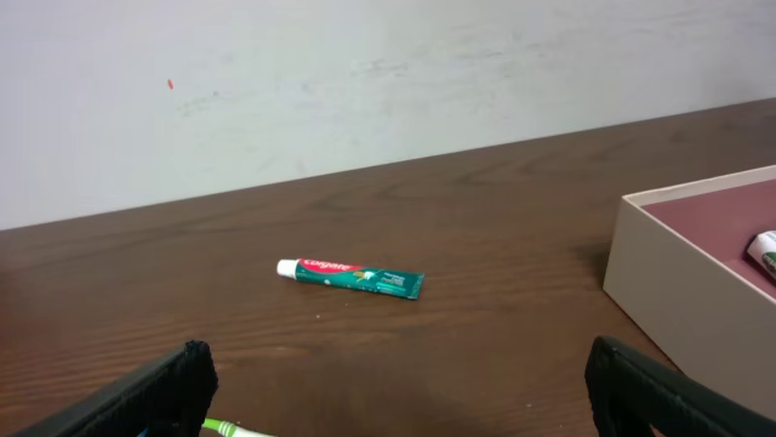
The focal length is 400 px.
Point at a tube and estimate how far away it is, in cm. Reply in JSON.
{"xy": [392, 283], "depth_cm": 36.3}
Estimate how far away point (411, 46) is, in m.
0.55
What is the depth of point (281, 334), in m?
0.34
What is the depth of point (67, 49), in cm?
49.4
